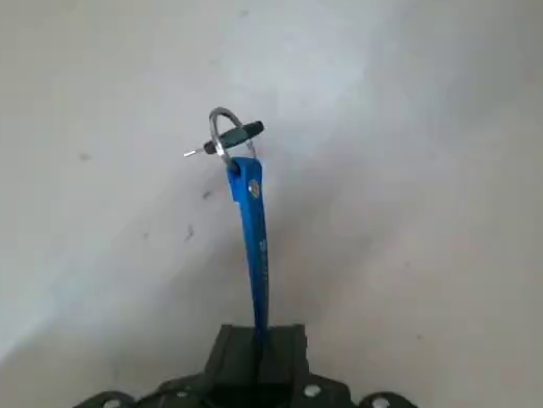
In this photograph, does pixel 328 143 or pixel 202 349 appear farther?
pixel 202 349

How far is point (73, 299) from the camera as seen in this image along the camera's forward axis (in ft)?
1.139

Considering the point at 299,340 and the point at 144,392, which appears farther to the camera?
the point at 144,392

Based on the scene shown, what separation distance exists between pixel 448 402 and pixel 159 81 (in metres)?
0.375

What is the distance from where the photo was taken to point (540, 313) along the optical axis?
340 millimetres

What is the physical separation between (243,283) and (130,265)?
9.7cm

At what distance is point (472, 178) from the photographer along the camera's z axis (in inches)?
12.76

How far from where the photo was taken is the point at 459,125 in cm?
31.8

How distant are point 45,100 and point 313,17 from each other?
0.713 ft

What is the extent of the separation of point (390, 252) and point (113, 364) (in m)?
0.262

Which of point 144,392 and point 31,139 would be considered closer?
point 31,139

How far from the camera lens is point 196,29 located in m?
0.312

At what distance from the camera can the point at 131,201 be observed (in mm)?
333

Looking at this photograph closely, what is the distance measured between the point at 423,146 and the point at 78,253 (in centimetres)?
29.8

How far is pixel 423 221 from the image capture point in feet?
1.084

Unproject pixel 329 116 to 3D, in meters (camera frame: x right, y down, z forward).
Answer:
(0.046, -0.069, 0.320)

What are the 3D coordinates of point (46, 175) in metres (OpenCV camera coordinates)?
(-0.181, -0.023, 0.331)

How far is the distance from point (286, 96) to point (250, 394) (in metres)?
0.252

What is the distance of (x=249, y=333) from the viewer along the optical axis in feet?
0.449

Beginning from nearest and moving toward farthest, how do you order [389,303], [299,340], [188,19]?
[299,340] < [188,19] < [389,303]

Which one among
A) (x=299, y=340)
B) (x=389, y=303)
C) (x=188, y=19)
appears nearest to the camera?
(x=299, y=340)

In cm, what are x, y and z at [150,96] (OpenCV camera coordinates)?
(-9.4, -8.4, 32.0)

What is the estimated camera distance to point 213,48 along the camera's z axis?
31.4cm
